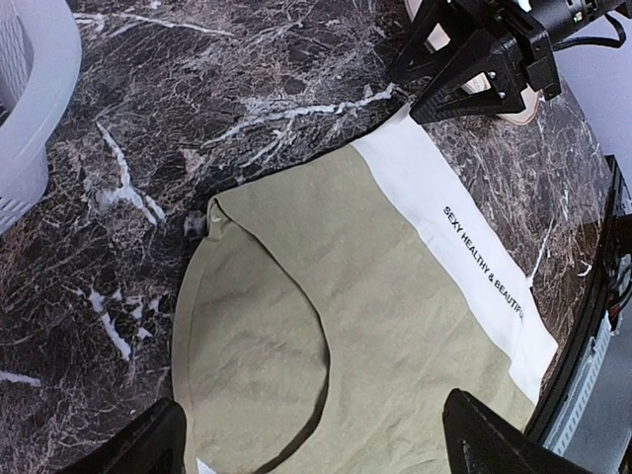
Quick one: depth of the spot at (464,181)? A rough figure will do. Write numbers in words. two hundred fifty-six millimetres
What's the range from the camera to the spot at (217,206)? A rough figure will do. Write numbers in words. one hundred sixty-nine millimetres
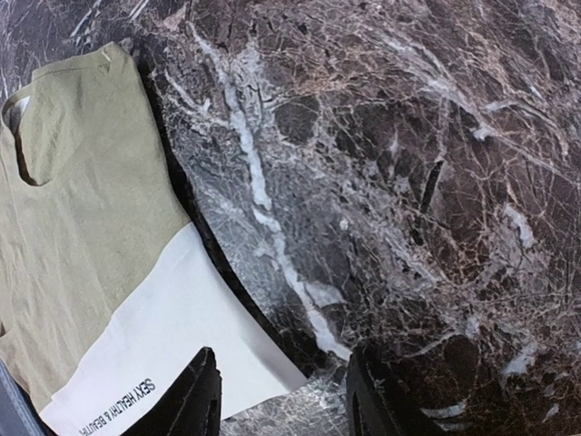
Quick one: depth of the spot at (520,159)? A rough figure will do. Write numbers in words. seventy-five millimetres
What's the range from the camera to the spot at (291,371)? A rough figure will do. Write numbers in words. one hundred six millimetres
